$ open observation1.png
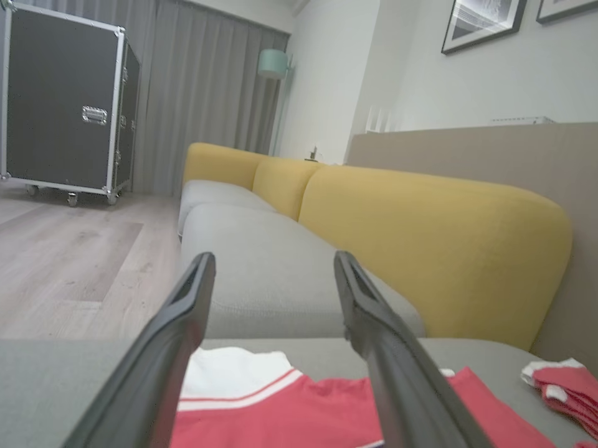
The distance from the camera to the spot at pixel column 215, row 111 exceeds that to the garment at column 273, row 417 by 315 cm.
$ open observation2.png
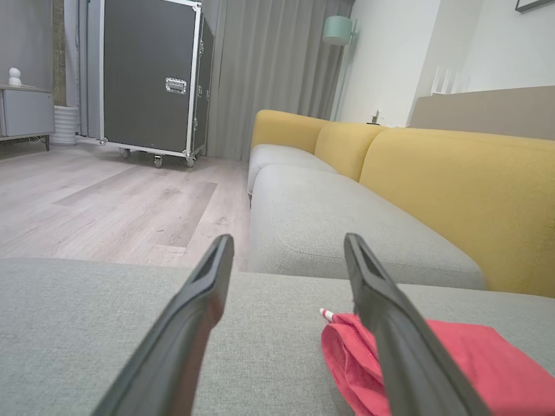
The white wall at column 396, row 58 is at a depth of 209 cm.
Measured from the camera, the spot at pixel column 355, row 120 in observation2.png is 275 cm away.
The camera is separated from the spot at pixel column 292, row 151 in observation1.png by 292 cm.
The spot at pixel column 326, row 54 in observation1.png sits 249 cm from the camera.
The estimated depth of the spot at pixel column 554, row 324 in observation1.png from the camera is 83 cm.
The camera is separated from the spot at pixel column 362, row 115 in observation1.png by 197 cm.
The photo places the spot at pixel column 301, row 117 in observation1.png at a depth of 284 cm.
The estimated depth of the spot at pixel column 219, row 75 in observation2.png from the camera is 337 cm.
